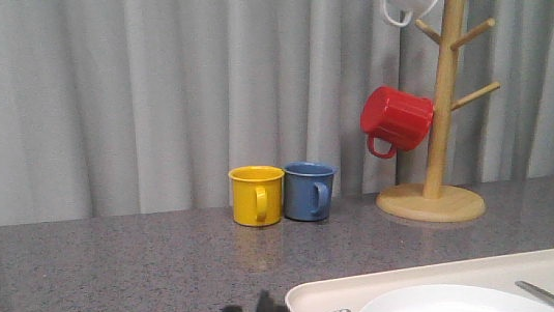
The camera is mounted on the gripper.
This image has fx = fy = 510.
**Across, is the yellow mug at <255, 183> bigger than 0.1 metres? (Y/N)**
N.

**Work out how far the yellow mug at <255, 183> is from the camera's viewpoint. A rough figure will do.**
Approx. 67 centimetres.

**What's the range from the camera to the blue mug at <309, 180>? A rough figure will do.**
Approx. 68 centimetres.

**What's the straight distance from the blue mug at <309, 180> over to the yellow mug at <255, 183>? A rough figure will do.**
Approx. 8 centimetres.

